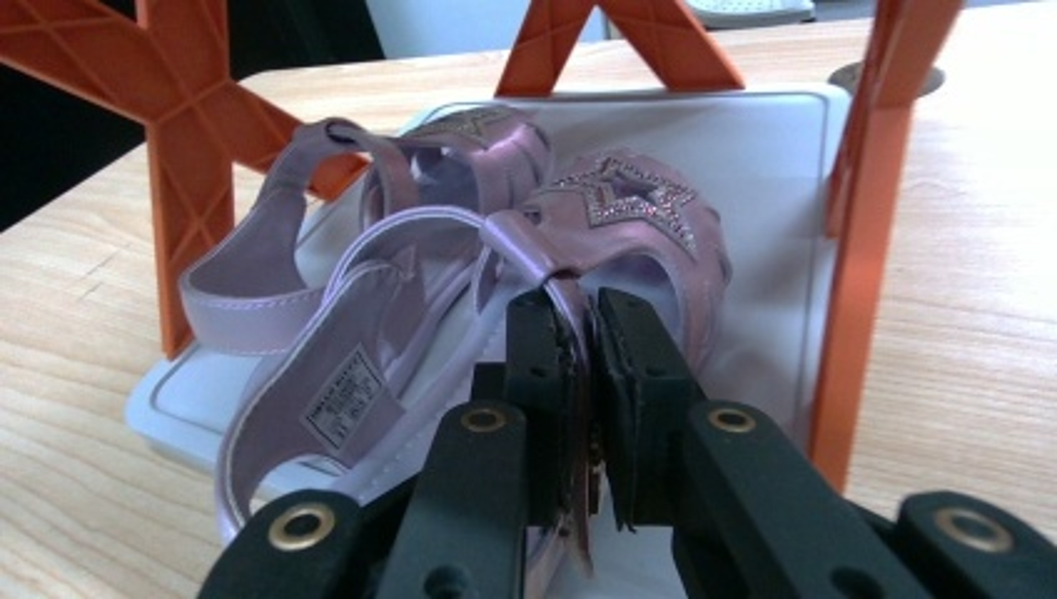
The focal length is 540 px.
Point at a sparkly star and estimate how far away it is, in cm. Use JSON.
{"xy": [629, 193], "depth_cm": 14.9}
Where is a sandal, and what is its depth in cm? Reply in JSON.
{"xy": [467, 160], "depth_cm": 20.4}
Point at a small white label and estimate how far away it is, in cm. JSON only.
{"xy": [335, 415], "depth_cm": 14.3}
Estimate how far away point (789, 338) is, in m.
0.163
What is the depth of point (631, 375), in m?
0.078
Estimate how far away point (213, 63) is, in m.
0.220
